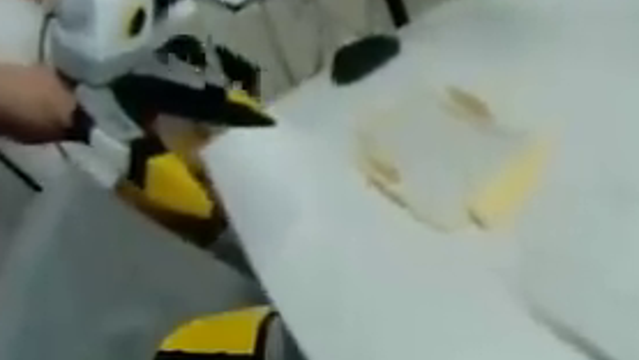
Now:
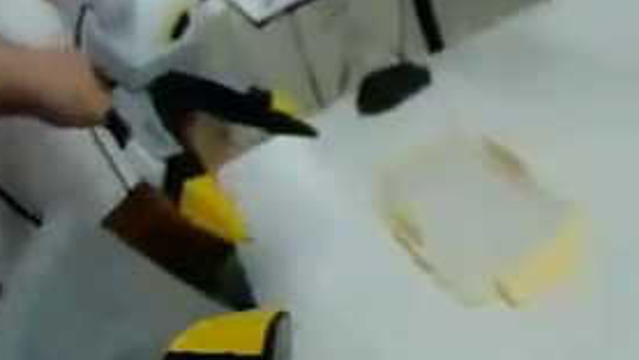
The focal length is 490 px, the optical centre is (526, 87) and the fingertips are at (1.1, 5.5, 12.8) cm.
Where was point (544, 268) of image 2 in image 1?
[512, 194]
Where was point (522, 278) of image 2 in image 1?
[491, 203]
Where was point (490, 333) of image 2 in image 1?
[462, 254]
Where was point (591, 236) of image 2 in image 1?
[554, 164]
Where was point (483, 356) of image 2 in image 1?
[458, 274]
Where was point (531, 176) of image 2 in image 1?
[496, 118]
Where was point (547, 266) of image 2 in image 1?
[515, 191]
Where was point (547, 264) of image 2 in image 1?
[515, 189]
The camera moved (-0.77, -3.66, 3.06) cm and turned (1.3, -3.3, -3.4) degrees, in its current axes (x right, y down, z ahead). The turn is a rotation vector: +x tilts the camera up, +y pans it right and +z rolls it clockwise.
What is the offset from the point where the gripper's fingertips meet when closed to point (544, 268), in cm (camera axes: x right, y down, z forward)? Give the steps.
Match in image 1: (512, 194)
Lens distortion: too large to triangulate
Depth ~ 30.9 cm
Right of the camera ~ 1.2 cm
Down from the camera ~ 12.0 cm
Offset = (right, down, depth) - fingertips = (1.2, 12.0, 30.9) - (1.1, 5.5, 12.8) = (0.1, 6.5, 18.1) cm
Between the fingers? no
